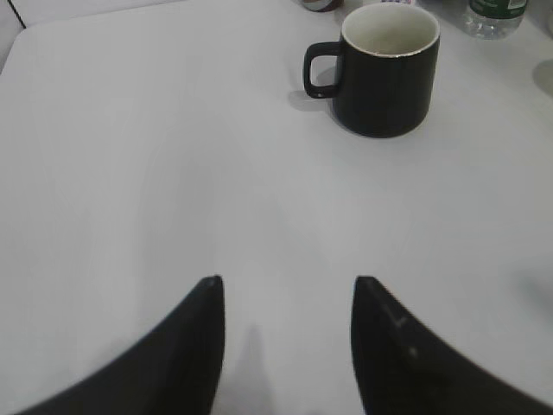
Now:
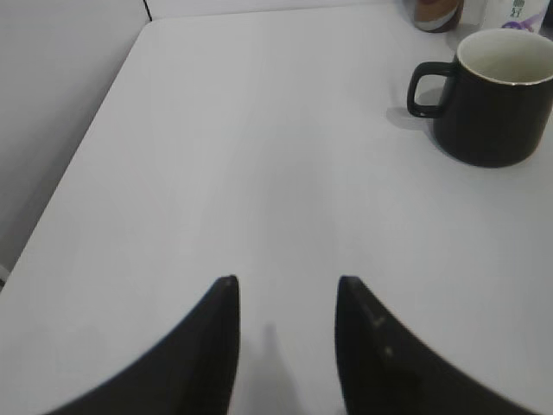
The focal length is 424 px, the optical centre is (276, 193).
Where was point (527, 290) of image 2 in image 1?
[436, 247]
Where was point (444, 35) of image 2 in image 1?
[333, 14]
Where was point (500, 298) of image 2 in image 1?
[413, 260]
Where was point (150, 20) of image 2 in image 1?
[24, 27]
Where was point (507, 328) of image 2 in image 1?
[423, 286]
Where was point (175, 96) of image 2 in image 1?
[64, 107]
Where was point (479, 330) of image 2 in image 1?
[399, 294]
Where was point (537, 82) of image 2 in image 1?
[418, 52]
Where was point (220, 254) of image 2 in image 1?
[138, 270]
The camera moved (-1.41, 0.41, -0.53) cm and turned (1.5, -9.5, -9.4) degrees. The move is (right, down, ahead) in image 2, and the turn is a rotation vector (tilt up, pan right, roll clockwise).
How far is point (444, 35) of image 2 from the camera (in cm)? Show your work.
In image 1: (333, 14)
Lens distortion: small
Without the rotation = (333, 14) rotated by (-1.5, 9.5, 9.4) degrees = (435, 37)
Disparity in x = 435 - 444 = -9 px, too small to triangulate
Depth ≈ 52.8 cm
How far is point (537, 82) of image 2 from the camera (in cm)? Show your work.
In image 1: (418, 52)
Lens distortion: small
Without the rotation = (418, 52) rotated by (-1.5, 9.5, 9.4) degrees = (522, 86)
Disparity in x = 522 - 537 = -15 px
Pixels from centre = 522 - 276 = 246 px
Depth = (focal length * move right - pixels from centre * move ahead) / disparity = (424 * (-1.41) - 246 * (-0.53)) / (-15) = (-597.84 - (-130.38)) / (-15) = -467.46 / (-15) = 31.2 cm
